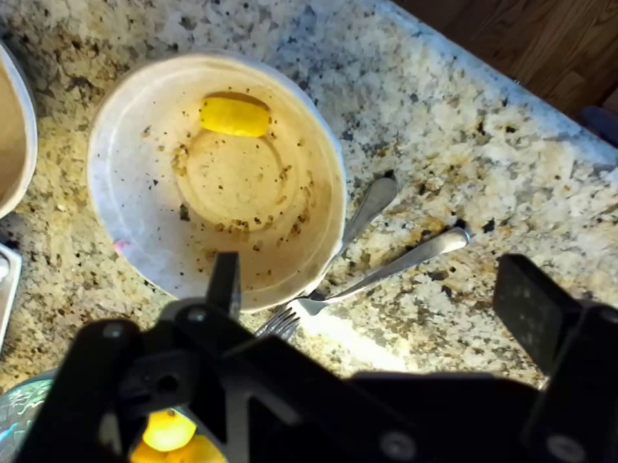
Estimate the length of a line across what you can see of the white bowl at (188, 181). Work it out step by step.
Physical size ≈ 19.6 cm
Edge pixels: (88, 152), (345, 203)
Size in pixels = √((345 − 88)² + (203 − 152)²) = 262 px
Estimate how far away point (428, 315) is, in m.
0.42
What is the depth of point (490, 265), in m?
0.39
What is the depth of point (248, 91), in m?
0.35
